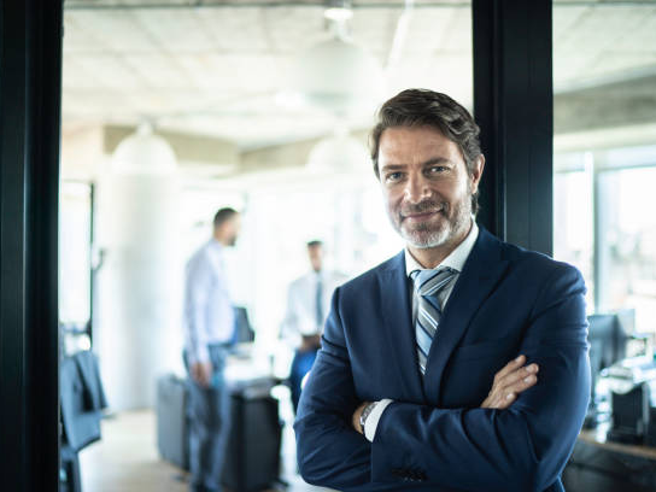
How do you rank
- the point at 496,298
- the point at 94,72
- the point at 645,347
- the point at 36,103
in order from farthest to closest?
1. the point at 94,72
2. the point at 645,347
3. the point at 36,103
4. the point at 496,298

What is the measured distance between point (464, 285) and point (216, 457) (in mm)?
3392

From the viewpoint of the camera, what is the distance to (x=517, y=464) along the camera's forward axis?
3.88 feet

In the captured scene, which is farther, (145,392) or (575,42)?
(145,392)

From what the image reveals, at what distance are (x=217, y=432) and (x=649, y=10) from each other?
11.9ft

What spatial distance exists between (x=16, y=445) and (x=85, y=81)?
14.4 feet

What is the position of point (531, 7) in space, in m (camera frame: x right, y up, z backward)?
(0.52, 0.61, -1.54)

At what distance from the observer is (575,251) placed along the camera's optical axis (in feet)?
5.94

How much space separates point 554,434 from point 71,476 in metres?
2.57

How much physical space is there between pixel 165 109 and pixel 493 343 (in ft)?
19.1

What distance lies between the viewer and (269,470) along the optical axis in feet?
14.5

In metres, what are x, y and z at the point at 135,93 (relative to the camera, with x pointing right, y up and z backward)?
(-1.84, 1.46, -5.74)

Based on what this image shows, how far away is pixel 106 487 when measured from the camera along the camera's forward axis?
466 cm

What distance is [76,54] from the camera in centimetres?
458

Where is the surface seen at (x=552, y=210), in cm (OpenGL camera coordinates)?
(57, 9, -153)

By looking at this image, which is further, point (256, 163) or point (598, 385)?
point (256, 163)

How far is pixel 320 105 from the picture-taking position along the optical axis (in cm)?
277

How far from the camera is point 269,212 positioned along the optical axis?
33.9 ft

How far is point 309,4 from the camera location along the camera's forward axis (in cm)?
355

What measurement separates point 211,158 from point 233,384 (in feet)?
14.4

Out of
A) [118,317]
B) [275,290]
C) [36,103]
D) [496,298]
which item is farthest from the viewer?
[275,290]

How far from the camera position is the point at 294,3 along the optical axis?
3.54m

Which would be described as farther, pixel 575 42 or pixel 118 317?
pixel 118 317
